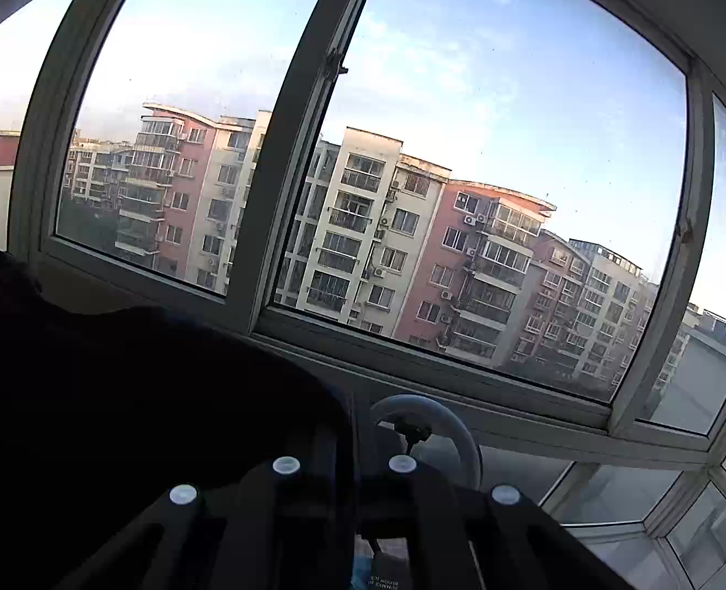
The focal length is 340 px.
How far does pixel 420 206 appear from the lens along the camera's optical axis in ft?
1.949

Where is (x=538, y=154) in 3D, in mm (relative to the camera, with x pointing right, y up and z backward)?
(340, 271, -546)

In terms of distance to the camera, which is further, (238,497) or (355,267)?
(355,267)

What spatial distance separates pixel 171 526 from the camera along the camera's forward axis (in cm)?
5.4

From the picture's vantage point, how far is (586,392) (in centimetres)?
66.2

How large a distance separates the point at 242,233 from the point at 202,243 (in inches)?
4.90

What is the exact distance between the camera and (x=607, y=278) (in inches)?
23.50

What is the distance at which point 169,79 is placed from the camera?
535 millimetres

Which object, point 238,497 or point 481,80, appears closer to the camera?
point 238,497

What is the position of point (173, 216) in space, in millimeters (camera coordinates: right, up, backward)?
(-393, 169, -611)

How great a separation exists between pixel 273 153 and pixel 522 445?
0.698 m

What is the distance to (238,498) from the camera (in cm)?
6.5

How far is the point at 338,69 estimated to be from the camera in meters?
0.525

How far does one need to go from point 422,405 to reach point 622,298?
565mm

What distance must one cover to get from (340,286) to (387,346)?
143 mm

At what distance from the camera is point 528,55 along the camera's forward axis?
0.489 m

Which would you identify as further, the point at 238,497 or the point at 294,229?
the point at 294,229

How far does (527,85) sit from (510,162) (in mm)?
175

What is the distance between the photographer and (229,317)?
0.612 metres

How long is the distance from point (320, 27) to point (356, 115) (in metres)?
0.195

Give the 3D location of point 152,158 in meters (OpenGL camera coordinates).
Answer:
(-0.447, 0.302, -0.582)
